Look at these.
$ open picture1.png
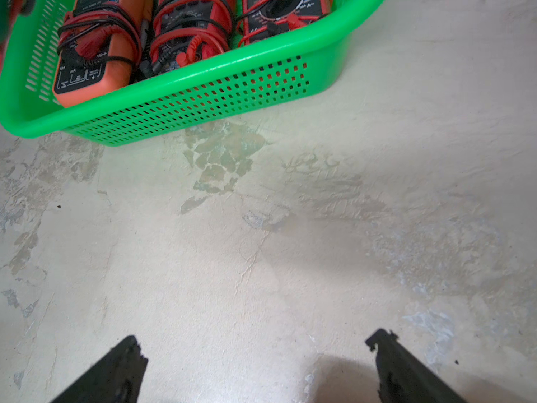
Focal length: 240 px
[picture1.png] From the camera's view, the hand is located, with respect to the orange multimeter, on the right.
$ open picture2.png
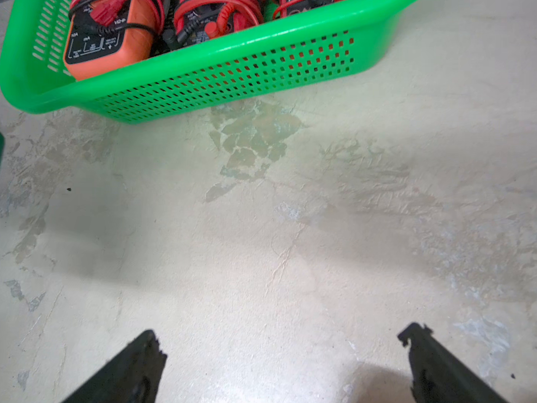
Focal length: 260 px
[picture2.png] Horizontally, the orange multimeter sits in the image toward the left.
